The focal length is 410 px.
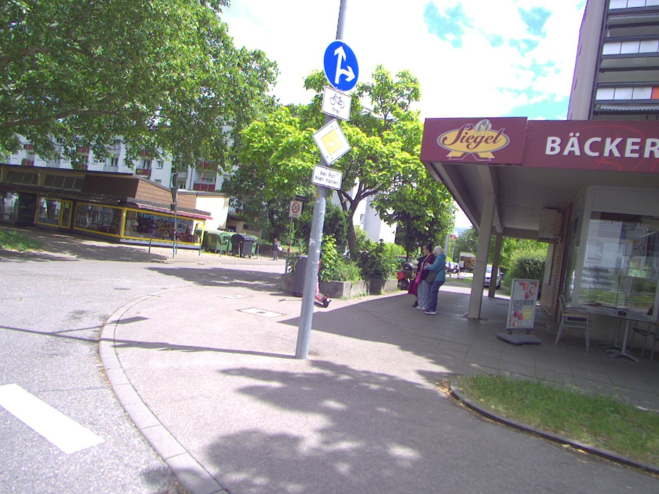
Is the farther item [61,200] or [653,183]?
[61,200]

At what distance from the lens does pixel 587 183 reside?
851 centimetres

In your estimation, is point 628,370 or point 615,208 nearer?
point 628,370

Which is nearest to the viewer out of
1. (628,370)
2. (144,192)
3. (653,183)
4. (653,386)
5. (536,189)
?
(653,386)

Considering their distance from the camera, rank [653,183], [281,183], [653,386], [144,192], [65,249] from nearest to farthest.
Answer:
[653,386]
[653,183]
[281,183]
[65,249]
[144,192]

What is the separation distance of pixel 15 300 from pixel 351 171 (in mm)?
10705

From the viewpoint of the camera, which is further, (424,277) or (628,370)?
(424,277)

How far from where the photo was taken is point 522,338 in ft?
24.2

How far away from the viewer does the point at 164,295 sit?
371 inches

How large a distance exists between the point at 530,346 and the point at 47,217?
30.6 meters

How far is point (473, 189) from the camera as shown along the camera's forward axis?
10867 mm

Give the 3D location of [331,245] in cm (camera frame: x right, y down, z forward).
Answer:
(6, -3, 1116)

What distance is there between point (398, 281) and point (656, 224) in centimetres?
827

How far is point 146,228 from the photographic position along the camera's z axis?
25.7 m

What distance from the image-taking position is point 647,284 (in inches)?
573

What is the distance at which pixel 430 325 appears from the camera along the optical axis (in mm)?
8420

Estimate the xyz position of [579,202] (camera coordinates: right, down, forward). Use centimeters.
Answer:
(626, -106, 1004)

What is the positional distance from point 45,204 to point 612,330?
3273 centimetres

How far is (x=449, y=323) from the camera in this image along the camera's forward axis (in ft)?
28.4

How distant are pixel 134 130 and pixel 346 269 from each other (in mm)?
11152

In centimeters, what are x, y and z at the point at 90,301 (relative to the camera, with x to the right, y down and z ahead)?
(-460, 101, 793)

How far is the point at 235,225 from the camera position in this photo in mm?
34201

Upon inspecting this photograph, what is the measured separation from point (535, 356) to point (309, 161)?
805 cm
